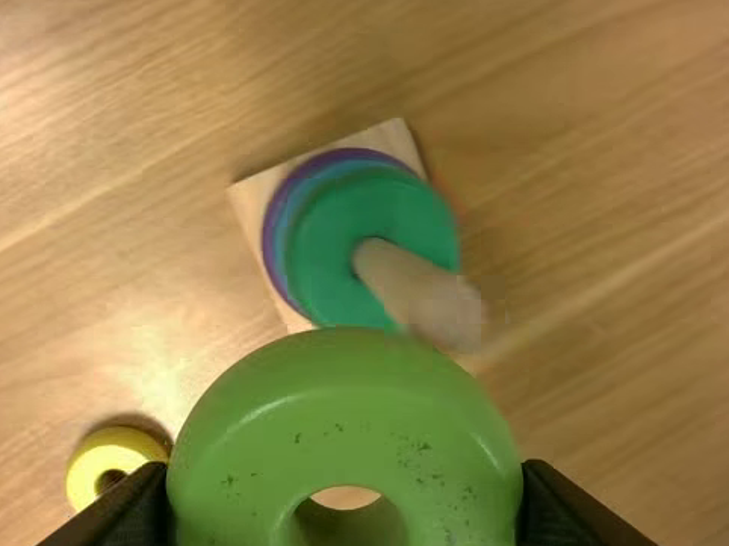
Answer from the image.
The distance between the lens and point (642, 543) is 6.5 centimetres.
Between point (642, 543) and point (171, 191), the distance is 24.8 centimetres.
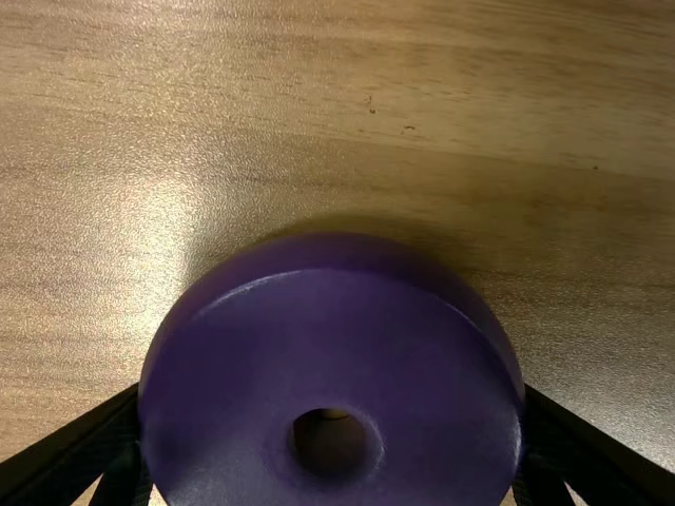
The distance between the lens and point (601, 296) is 8.7 centimetres.
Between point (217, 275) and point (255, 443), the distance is 3.1 centimetres.
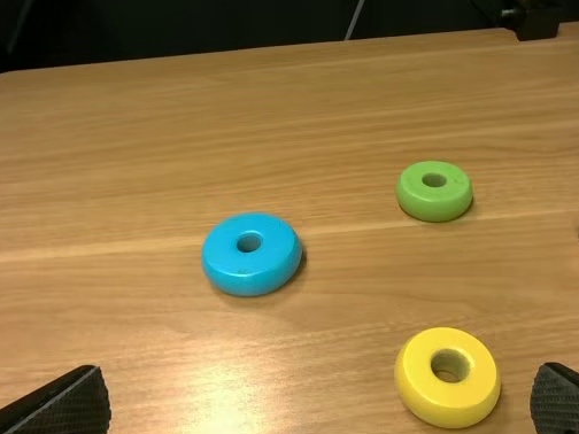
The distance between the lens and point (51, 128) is 47.3 centimetres.
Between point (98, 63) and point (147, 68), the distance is 7.9 centimetres.
